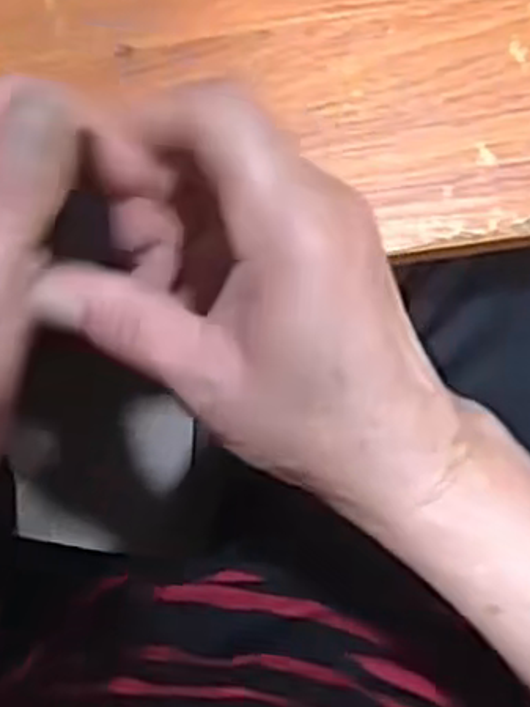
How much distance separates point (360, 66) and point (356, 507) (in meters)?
0.160

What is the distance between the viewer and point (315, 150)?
0.356 m

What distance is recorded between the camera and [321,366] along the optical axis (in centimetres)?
27.1

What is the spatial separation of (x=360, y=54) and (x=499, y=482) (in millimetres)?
160

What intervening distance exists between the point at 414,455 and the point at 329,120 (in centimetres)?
13.3

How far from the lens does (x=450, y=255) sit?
14.15 inches

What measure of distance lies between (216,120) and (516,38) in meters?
0.150

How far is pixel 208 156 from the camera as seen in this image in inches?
10.56

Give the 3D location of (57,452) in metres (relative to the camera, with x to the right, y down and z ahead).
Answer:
(-0.182, 0.085, 0.897)

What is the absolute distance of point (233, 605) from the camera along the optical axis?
0.434 meters

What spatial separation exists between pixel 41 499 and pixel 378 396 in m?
0.679

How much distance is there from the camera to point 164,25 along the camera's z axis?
358mm

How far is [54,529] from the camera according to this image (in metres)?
0.923

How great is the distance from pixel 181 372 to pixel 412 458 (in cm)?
6.7

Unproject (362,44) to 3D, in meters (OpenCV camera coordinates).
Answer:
(0.035, -0.110, 0.361)

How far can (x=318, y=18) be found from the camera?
14.24 inches

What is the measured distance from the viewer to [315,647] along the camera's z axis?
45.9cm

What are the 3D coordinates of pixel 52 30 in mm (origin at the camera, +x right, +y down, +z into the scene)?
(-76, -115, 354)
